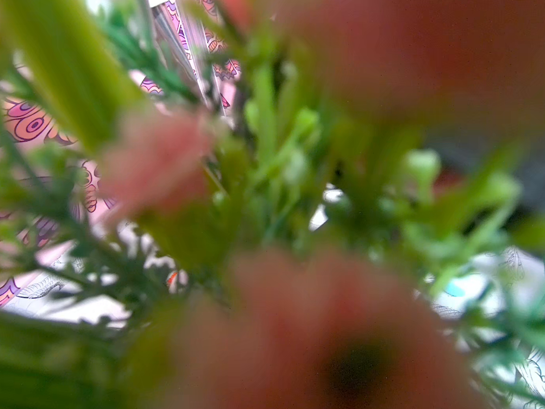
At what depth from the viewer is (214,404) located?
62mm

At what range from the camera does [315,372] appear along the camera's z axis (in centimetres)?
6.3

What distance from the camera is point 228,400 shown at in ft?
0.202

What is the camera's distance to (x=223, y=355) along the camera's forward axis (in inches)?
2.70

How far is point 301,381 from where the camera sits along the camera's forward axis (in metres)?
0.062

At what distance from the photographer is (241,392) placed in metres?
0.062

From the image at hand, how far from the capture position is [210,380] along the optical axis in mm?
66
